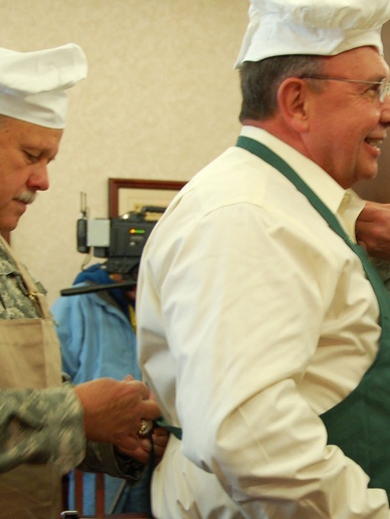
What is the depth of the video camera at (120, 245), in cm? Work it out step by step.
Edge pixels: (76, 220), (157, 220)
True span ≈ 33.0 cm
Apparent span = 157 - 76 = 81 px
Focal length ≈ 940 px
Distance = focal length · true span / apparent span = 940 · 33.0 / 81 = 383.0 cm
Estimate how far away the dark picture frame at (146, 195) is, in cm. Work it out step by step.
Edge pixels: (107, 181), (186, 182)
True span ≈ 37.3 cm
Apparent span = √((186 - 107)² + (182 - 181)²) = 79 px
Distance = focal length · true span / apparent span = 940 · 37.3 / 79 = 443.8 cm
